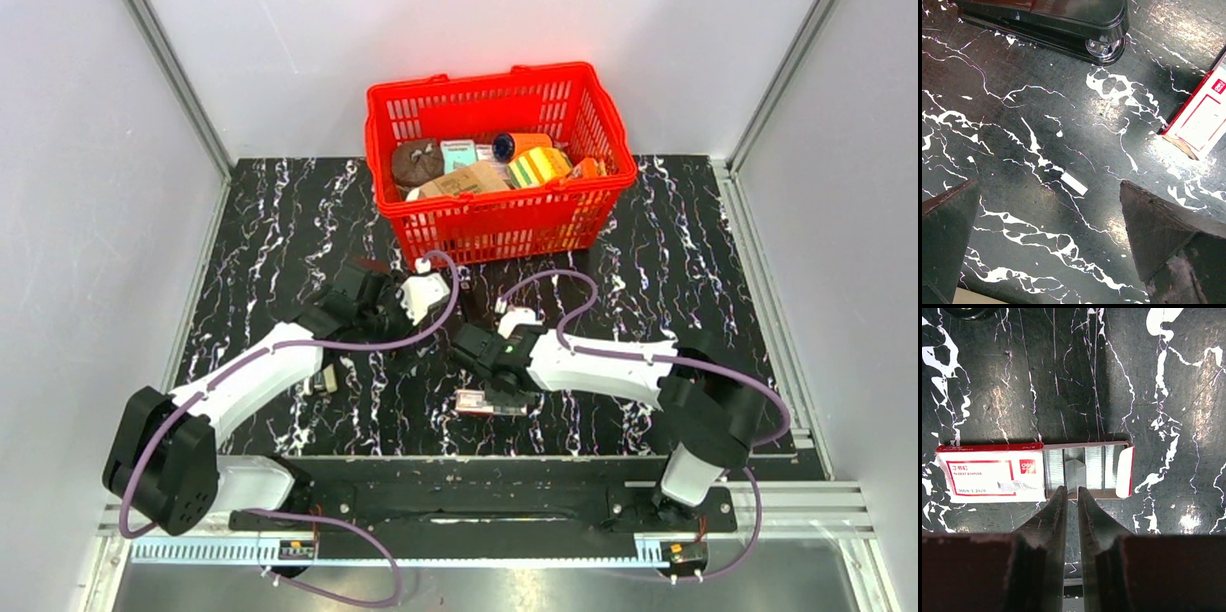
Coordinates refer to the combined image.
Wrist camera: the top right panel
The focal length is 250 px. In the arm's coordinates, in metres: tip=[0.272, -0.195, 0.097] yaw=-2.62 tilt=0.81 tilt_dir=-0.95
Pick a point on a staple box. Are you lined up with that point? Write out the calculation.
Staple box: pixel (1210, 114)
Where the gripper would land if it went straight down: (1058, 168)
Error right in the image ≈ 0.130 m
Error up in the image ≈ 0.051 m
Image right, in the arm's axes = (cos(yaw), sin(yaw)) = (cos(-2.62), sin(-2.62)) = (-0.867, -0.498)
Image up, in the arm's axes = (-sin(yaw), cos(yaw)) = (0.498, -0.867)
Move = error right * image right + error up * image up = 0.130 * (-0.867, -0.498) + 0.051 * (0.498, -0.867) = (-0.087, -0.109) m
Goal = tip + move = (0.272, -0.195) + (-0.087, -0.109) = (0.185, -0.304) m
Distance to move = sqrt((-0.087)^2 + (-0.109)^2) = 0.139 m
Lined up (within 0.02 m)? 0.139 >= 0.02, so no
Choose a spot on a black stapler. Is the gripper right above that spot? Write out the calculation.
Black stapler: pixel (1044, 19)
Where the gripper would land if it went straight down: (1058, 168)
Error right in the image ≈ -0.007 m
Error up in the image ≈ 0.111 m
Image right, in the arm's axes = (cos(yaw), sin(yaw)) = (cos(-2.62), sin(-2.62)) = (-0.867, -0.498)
Image up, in the arm's axes = (-sin(yaw), cos(yaw)) = (0.498, -0.867)
Move = error right * image right + error up * image up = -0.007 * (-0.867, -0.498) + 0.111 * (0.498, -0.867) = (0.061, -0.093) m
Goal = tip + move = (0.272, -0.195) + (0.061, -0.093) = (0.333, -0.288) m
Distance to move = sqrt(0.061^2 + (-0.093)^2) = 0.111 m
Lined up (within 0.02 m)? 0.111 >= 0.02, so no
